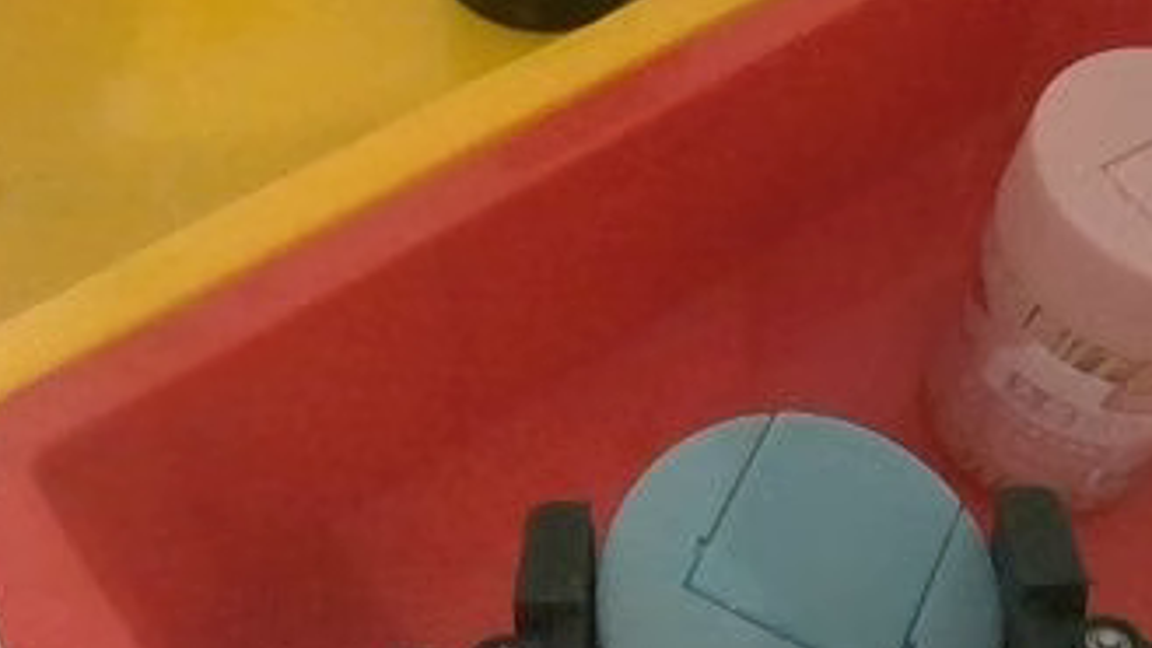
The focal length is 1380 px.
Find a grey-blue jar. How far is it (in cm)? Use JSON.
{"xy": [803, 611], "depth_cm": 15.9}
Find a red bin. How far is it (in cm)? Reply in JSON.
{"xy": [250, 464], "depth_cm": 20.8}
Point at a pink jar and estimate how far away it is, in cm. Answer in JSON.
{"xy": [1139, 288], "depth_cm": 19.9}
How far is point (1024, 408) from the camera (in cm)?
23.4
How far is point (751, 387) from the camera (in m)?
0.266
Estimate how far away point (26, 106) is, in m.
0.287
